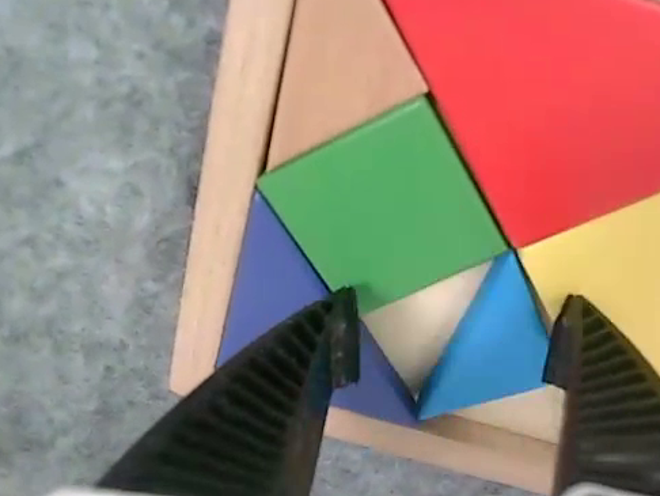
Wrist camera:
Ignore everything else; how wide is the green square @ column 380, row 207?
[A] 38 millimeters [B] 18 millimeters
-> A
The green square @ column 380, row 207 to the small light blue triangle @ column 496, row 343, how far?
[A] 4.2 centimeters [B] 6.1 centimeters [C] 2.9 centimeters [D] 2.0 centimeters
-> A
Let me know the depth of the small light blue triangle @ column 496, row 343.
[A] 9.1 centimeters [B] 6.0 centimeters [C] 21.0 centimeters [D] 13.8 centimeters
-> D
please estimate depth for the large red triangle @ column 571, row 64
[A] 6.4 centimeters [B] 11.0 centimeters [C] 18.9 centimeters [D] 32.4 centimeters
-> B
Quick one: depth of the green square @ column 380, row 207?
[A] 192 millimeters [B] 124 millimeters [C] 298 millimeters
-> B
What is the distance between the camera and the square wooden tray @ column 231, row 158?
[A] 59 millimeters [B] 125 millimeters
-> B
